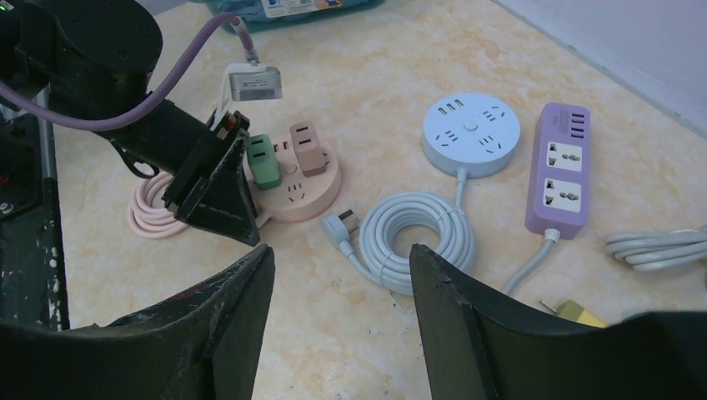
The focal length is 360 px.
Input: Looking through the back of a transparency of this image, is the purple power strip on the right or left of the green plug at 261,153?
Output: left
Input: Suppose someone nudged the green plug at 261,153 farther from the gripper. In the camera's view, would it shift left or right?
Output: left
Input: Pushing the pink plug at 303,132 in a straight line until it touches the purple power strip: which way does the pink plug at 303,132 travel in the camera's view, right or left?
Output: right
